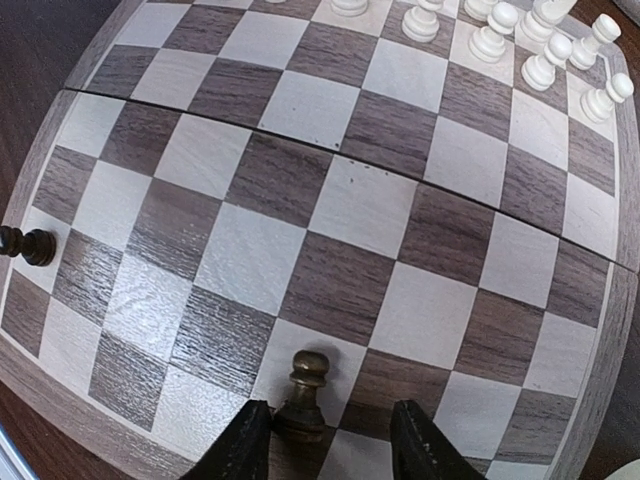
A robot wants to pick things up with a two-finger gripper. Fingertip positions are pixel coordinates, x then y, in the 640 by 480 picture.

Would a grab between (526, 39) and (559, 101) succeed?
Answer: Yes

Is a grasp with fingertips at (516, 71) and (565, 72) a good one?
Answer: Yes

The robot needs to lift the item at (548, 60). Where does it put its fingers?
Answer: [[532, 47], [549, 92]]

